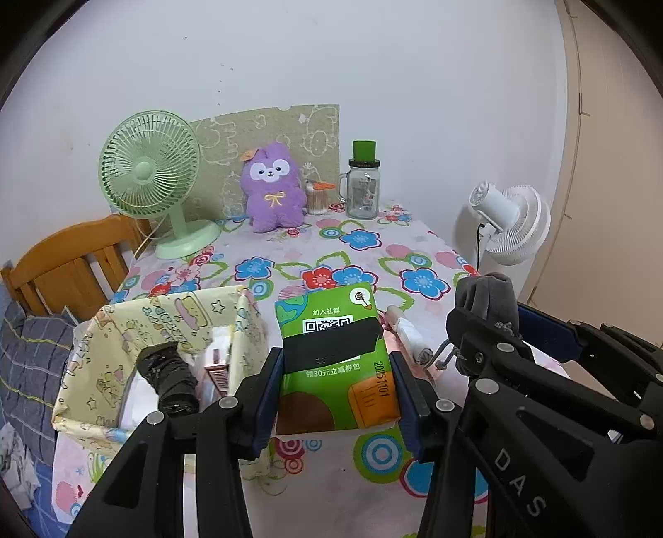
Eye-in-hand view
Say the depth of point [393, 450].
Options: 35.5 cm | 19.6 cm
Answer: 19.6 cm
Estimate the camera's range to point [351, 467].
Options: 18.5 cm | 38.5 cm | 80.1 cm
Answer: 18.5 cm
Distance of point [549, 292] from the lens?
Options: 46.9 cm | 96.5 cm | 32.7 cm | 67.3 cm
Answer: 96.5 cm
